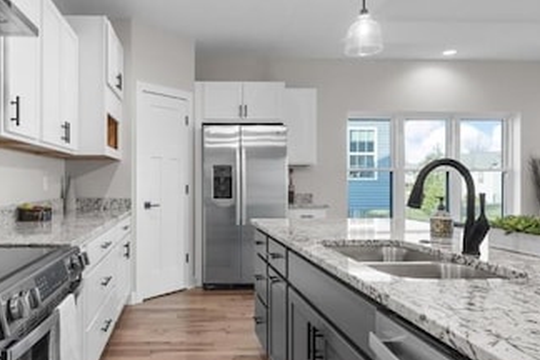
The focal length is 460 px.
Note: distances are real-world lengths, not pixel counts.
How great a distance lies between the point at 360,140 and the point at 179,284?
313 centimetres

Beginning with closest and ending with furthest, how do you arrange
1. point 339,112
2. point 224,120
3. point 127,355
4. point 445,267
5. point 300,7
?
point 445,267 < point 127,355 < point 300,7 < point 224,120 < point 339,112

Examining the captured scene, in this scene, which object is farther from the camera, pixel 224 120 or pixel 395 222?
pixel 224 120

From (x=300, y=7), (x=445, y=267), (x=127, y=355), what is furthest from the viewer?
(x=300, y=7)

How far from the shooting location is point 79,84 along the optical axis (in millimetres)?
3275

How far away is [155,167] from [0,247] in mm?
2769

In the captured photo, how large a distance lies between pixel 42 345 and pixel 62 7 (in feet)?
11.3

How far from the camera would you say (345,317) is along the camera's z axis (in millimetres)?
1428

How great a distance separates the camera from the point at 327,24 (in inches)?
186

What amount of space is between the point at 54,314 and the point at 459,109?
615 cm

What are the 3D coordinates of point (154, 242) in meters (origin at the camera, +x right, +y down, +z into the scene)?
(-1.16, 0.61, 4.34)

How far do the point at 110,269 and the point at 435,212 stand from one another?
1870mm

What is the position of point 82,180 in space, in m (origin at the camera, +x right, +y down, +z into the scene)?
(-1.77, 0.01, 4.01)

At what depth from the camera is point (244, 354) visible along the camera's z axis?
3.00 metres

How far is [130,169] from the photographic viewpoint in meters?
4.07

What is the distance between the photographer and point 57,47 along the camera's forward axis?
2647 mm

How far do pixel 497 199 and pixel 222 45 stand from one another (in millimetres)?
4249

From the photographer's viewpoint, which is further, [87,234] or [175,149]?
[175,149]

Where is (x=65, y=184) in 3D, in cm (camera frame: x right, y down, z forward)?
(-188, 4, 391)

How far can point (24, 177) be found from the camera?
116 inches

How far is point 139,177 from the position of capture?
4164 millimetres

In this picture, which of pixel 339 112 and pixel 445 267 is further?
pixel 339 112

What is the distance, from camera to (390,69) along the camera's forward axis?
6259mm
